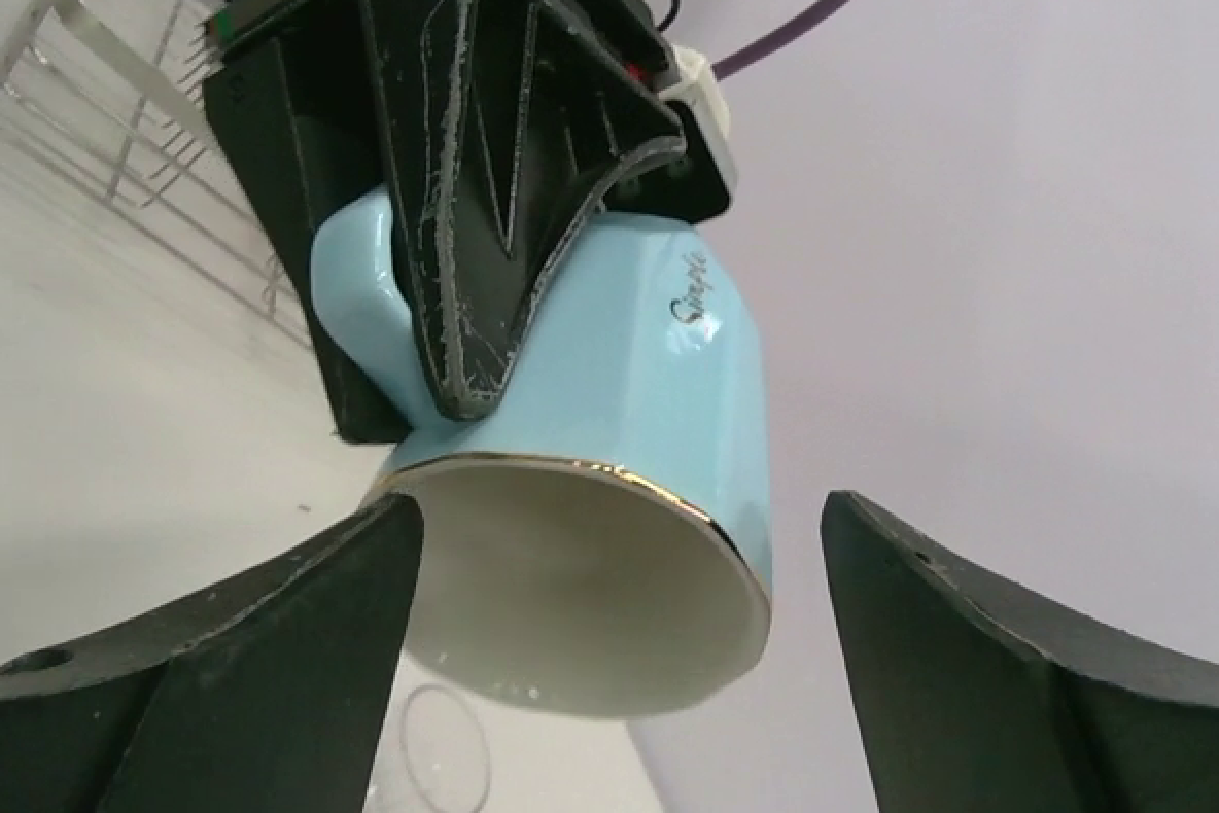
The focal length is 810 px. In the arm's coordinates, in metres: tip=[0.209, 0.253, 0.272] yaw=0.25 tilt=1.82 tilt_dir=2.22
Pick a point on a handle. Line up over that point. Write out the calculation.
Handle: pixel (361, 309)
Spot straight below the gripper: (618, 509)
Offset right in the image ≈ -0.055 m
Offset up in the image ≈ 0.004 m
Image right, in the arm's axes = (cos(yaw), sin(yaw)) = (cos(0.25), sin(0.25)) = (0.969, 0.247)
Image up, in the arm's axes = (-sin(yaw), cos(yaw)) = (-0.247, 0.969)
Move = offset right · image right + offset up · image up = -0.055 · (0.969, 0.247) + 0.004 · (-0.247, 0.969) = (-0.054, -0.010) m
Goal = tip + move = (0.209, 0.253) + (-0.054, -0.010) = (0.155, 0.243) m
Length of the move = √((-0.054)² + (-0.010)²) = 0.055 m
Lined up before moving (within 0.02 m)? 0.055 ≥ 0.02, so no
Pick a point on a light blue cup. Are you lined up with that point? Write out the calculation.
Light blue cup: pixel (594, 579)
Spot straight below the gripper: (618, 509)
Offset right in the image ≈ 0.018 m (measured in the arm's xy plane; from this camera angle, the point appears left of the landing spot)
Offset up in the image ≈ 0.014 m (measured in the arm's xy plane; from this camera angle, the point appears below the landing spot)
Image right, in the arm's axes = (cos(yaw), sin(yaw)) = (cos(0.25), sin(0.25)) = (0.969, 0.247)
Image up, in the arm's axes = (-sin(yaw), cos(yaw)) = (-0.247, 0.969)
Move = offset right · image right + offset up · image up = 0.018 · (0.969, 0.247) + 0.014 · (-0.247, 0.969) = (0.014, 0.018) m
Goal = tip + move = (0.209, 0.253) + (0.014, 0.018) = (0.223, 0.271) m
Length of the move = √(0.014² + 0.018²) = 0.023 m
Lined up (within 0.02 m)? 0.023 ≥ 0.02, so no
